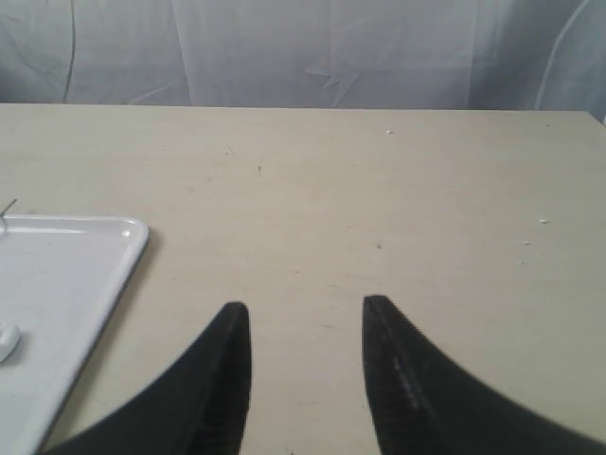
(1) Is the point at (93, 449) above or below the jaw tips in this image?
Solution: Below.
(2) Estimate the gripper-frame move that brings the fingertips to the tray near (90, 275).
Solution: 0.171 meters to the left, then 0.112 meters down, then 0.241 meters forward.
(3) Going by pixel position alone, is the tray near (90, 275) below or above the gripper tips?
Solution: Above.
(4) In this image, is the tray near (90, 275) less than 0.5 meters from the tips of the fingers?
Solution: Yes.
